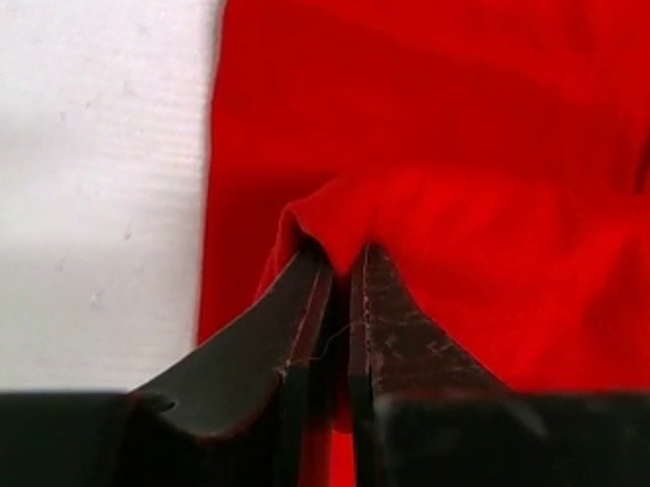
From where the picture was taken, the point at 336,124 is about 20.3 cm away.
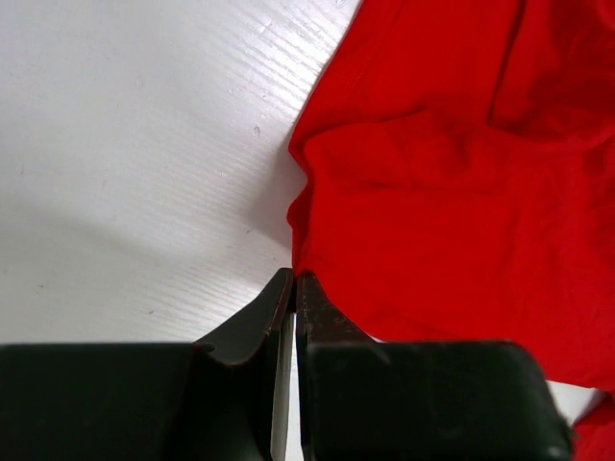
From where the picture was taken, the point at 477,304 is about 24.3 cm away.
